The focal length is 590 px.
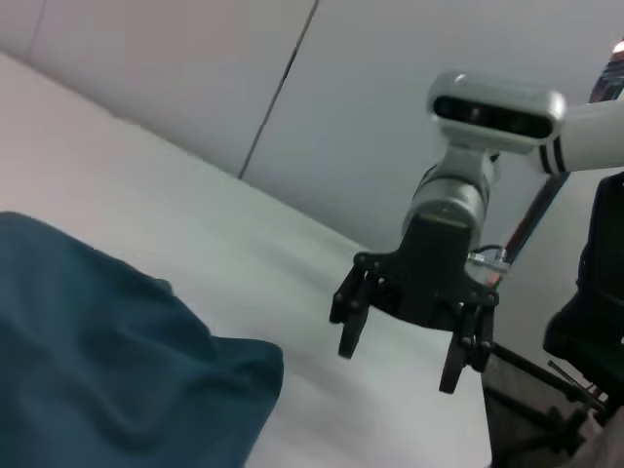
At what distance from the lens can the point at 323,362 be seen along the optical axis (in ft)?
1.62

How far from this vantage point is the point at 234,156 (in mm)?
906

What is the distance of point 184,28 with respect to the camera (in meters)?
0.87

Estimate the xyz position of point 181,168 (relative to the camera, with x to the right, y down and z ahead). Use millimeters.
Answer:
(-168, -95, 810)

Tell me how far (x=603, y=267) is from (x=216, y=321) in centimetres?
146.9

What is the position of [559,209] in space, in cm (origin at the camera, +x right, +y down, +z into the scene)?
(97.2, -11.0, 229.6)

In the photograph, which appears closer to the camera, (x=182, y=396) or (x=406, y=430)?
(x=182, y=396)

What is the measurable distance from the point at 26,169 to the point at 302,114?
16.21 inches

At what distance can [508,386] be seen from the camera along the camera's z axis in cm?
233.0

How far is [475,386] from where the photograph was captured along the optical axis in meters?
0.59

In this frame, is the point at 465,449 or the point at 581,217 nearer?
the point at 465,449

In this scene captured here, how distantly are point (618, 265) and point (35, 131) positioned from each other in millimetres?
1525

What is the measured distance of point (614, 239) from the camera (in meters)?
1.65

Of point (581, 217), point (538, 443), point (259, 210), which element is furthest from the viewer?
point (581, 217)

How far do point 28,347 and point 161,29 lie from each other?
2.220 ft

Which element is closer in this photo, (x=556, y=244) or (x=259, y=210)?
(x=259, y=210)

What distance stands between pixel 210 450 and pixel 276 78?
0.65m

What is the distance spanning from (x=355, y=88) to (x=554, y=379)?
2014mm

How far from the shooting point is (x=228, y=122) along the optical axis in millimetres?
894

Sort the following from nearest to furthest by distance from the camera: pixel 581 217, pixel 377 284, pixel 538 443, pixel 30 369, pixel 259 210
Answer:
1. pixel 30 369
2. pixel 377 284
3. pixel 259 210
4. pixel 538 443
5. pixel 581 217

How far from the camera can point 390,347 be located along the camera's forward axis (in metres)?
0.58

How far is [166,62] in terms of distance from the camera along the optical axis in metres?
0.89

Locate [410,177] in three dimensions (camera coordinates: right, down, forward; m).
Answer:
(0.153, -0.087, 0.864)
